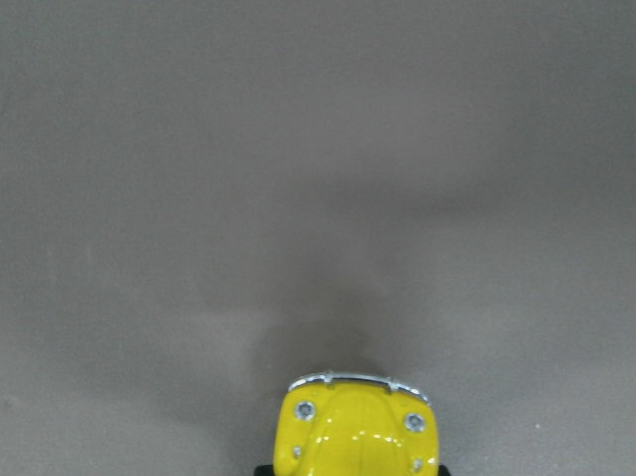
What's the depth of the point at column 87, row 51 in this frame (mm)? around 144 mm
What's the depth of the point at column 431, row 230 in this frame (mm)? around 156 mm
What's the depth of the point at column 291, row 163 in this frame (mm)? around 151 mm
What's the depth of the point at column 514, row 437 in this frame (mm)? around 163 mm
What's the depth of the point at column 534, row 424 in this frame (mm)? around 163 mm
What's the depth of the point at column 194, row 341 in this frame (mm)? around 152 mm
